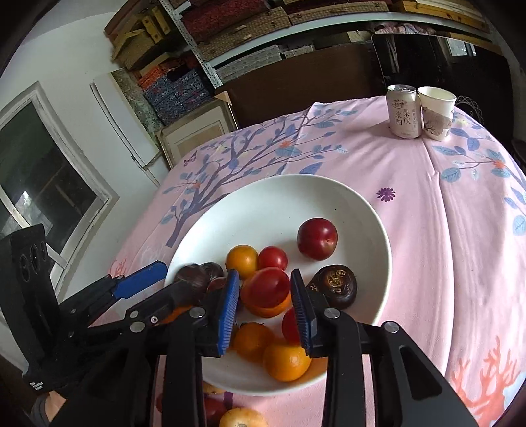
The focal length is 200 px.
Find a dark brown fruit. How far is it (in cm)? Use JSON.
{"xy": [335, 285], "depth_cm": 15.5}
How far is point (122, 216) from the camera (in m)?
1.113
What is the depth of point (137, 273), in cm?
15.8
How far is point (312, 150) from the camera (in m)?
0.354
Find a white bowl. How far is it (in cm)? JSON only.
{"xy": [273, 204], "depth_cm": 27.4}
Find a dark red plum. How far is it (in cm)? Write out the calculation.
Pixel: (316, 238)
Edges: (309, 258), (324, 219)
Size in pixels = sqrt((324 - 309)**2 + (258 - 219)**2) = 42 px
Actual size ~ 4.0 cm
Depth = focal length * actual size / size in pixels = 200 * 4.0 / 42 = 19.0 cm
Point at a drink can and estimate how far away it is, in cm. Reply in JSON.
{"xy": [403, 111], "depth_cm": 23.7}
